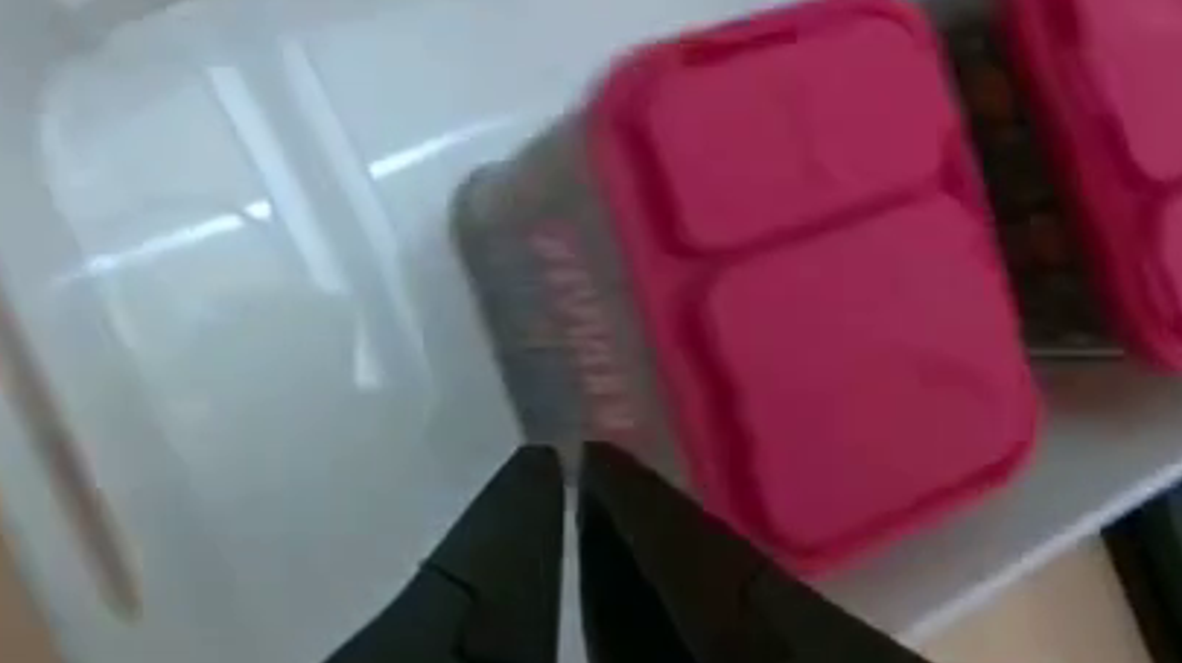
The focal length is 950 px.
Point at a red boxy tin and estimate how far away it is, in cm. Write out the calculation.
Pixel: (725, 243)
Endpoints: (668, 40), (825, 564)
Span in the image = sqrt((825 - 668)^2 + (564 - 40)^2) = 547 px
Actual span: about 6.4 cm
Depth = focal length * actual span / span in the image = 950 * 6.4 / 547 = 11.1 cm
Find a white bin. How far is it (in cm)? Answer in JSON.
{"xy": [173, 24], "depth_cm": 17.7}
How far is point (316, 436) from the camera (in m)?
0.18
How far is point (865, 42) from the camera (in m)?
0.11
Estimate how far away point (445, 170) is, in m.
0.19
